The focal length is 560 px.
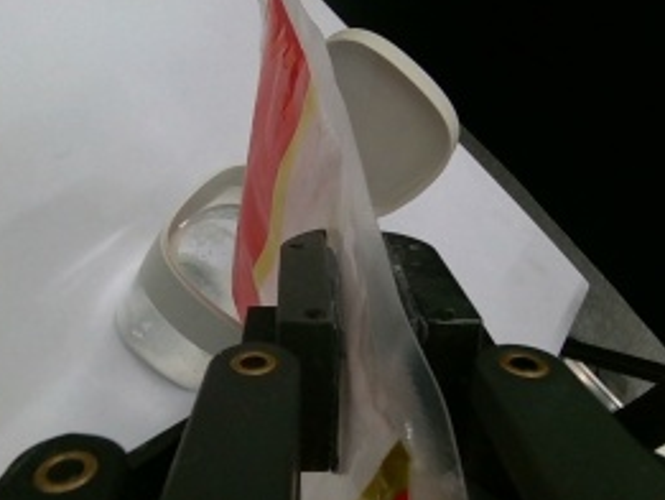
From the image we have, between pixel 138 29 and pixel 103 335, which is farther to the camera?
pixel 138 29

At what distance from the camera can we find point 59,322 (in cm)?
28.0

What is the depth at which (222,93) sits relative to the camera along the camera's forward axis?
402 mm

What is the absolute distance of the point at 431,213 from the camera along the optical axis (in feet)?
1.494

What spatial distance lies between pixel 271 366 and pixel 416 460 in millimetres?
25

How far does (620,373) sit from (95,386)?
1.503 m

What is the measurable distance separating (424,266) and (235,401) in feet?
0.156

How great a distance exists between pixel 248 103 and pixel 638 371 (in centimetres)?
138.8

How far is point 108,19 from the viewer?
0.378 metres

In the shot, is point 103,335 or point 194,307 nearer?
point 194,307

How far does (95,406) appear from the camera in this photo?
272mm

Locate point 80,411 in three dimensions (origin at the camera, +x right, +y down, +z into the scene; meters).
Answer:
(-0.127, 0.081, 0.268)

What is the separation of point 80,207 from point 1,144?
0.056 metres

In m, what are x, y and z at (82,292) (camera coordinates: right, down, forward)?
(-0.137, 0.023, 0.293)

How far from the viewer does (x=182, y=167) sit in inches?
14.12

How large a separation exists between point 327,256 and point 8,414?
0.225 m

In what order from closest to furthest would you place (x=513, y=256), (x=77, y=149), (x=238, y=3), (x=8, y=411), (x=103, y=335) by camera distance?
(x=8, y=411)
(x=103, y=335)
(x=77, y=149)
(x=238, y=3)
(x=513, y=256)

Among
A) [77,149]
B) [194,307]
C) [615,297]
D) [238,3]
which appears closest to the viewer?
[194,307]

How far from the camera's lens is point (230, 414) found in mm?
64

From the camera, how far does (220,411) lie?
65 mm

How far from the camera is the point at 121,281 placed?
0.306m

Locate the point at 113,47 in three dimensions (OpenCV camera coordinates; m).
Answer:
(-0.149, -0.137, 0.371)
